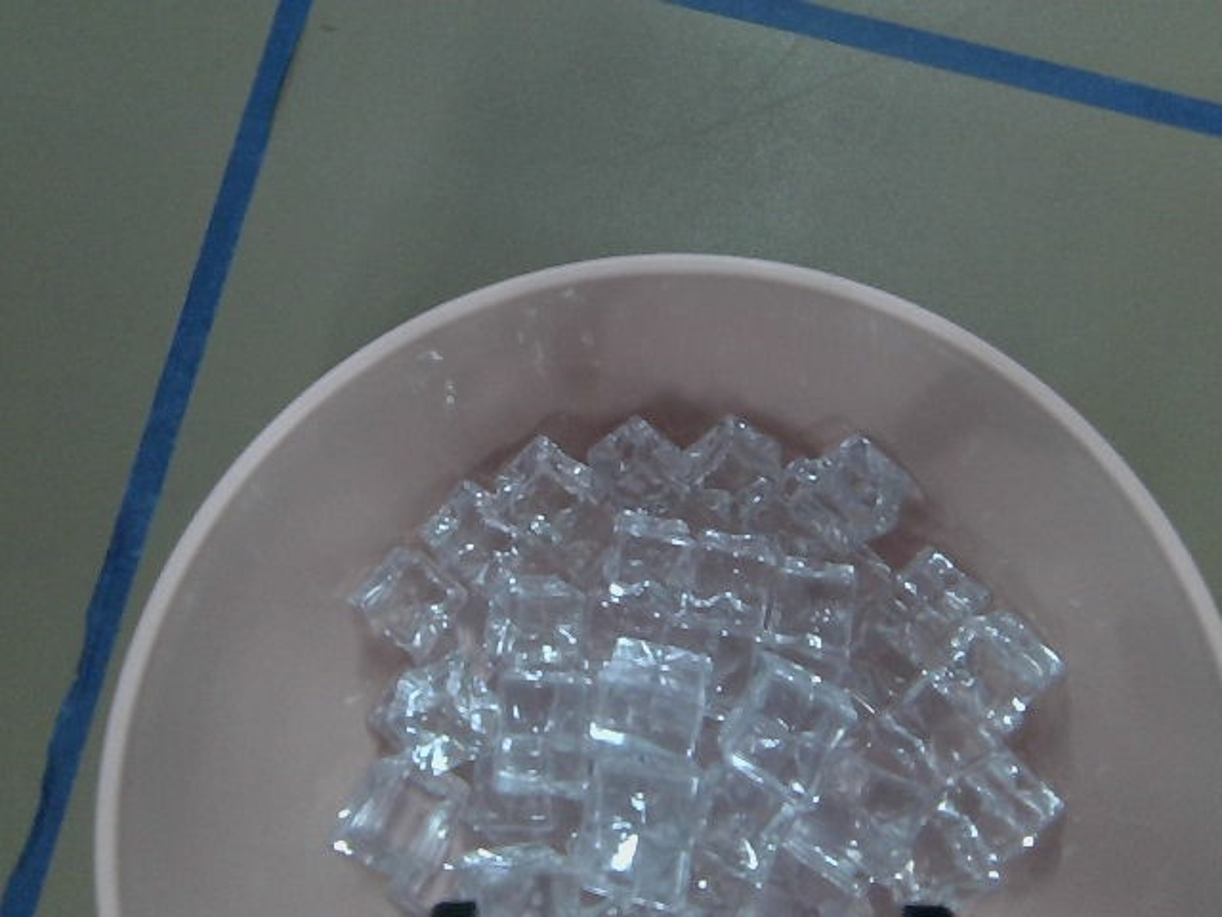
Prompt: Do you know how wide the ice @ (791, 717) is? Don't use digits.
Response: Two centimetres.

Prompt: Distance, the bowl @ (239, 744) to the ice @ (791, 717)? Don't use digits.
Response: Twelve centimetres.

Prompt: In this picture, how far from the camera is the ice @ (791, 717)? Don't use digits.
Response: Twenty-one centimetres.

